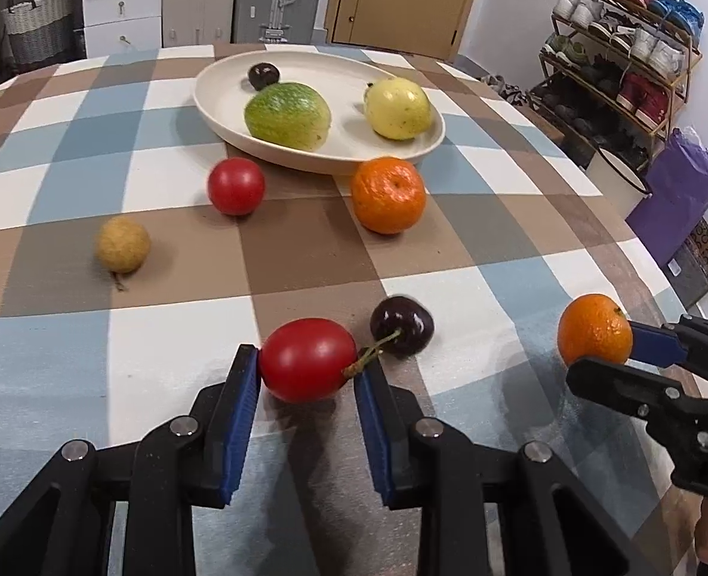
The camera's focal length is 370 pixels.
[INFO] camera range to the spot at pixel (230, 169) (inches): 6.7
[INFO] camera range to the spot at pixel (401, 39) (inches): 74.8
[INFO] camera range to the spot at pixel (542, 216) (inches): 10.5
